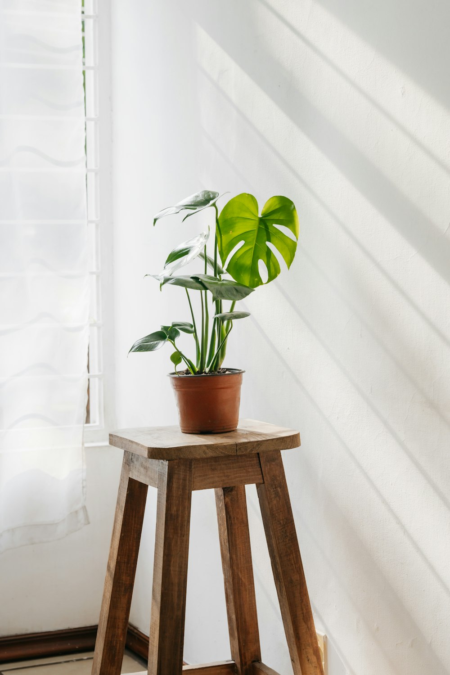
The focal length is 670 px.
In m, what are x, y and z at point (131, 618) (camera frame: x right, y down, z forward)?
(-0.29, 0.88, 2.08)

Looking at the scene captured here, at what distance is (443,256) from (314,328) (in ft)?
1.13

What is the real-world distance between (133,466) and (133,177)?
106cm

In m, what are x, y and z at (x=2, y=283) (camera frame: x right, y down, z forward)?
(-0.62, -0.15, 1.86)

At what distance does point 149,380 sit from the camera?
6.32 ft

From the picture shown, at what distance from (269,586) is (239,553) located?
0.59 feet

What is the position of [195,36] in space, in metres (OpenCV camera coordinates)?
(-0.07, -0.76, 1.68)

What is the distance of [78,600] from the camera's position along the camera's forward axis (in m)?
2.06

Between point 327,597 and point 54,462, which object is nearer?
point 327,597

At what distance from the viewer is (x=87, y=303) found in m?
1.93

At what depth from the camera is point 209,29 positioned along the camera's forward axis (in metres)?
1.62

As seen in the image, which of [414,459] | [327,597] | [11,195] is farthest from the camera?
[11,195]

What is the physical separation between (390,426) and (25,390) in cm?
113

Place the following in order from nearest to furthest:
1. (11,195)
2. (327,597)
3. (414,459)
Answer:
(414,459) < (327,597) < (11,195)

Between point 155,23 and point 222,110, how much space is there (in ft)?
1.54

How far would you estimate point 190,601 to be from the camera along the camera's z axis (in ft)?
5.81

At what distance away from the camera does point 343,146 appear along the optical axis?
123 cm

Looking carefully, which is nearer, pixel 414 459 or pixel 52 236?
pixel 414 459

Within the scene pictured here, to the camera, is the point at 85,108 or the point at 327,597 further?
the point at 85,108

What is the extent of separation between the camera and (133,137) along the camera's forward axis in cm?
200

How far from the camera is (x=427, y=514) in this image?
1.07 metres

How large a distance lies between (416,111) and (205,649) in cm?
136

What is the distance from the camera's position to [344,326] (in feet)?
4.07
